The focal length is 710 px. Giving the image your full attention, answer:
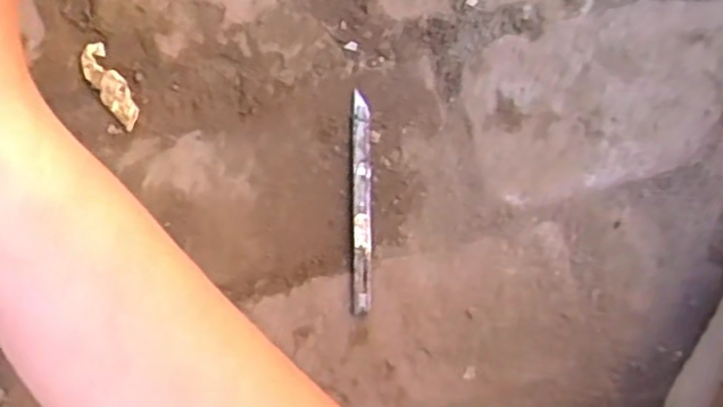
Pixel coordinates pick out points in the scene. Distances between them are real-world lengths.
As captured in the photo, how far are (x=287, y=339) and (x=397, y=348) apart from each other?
0.240 ft

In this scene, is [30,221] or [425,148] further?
[425,148]

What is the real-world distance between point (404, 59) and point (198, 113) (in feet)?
0.437

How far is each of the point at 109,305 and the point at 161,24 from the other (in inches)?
11.98

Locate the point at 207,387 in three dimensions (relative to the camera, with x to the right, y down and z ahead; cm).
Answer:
(-3.7, 4.5, 17.4)

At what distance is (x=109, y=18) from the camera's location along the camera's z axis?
43.1 centimetres

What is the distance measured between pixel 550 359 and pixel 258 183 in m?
0.229

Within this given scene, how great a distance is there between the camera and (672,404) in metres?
0.484

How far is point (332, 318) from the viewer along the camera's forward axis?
0.467 m

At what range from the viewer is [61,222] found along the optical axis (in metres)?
0.162

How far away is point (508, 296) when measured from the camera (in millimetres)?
476

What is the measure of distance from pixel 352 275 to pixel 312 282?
2.7 cm

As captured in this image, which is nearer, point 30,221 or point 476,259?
point 30,221

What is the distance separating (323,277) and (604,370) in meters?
0.205

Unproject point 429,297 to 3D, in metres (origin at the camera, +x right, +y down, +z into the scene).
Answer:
(0.045, 0.062, 0.472)

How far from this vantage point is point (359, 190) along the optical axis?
0.457 m

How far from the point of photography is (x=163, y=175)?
44.9cm

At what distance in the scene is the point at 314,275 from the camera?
0.465 m

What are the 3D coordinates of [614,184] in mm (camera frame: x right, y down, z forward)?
(167, -12, 473)

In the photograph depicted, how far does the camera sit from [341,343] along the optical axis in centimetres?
47.0
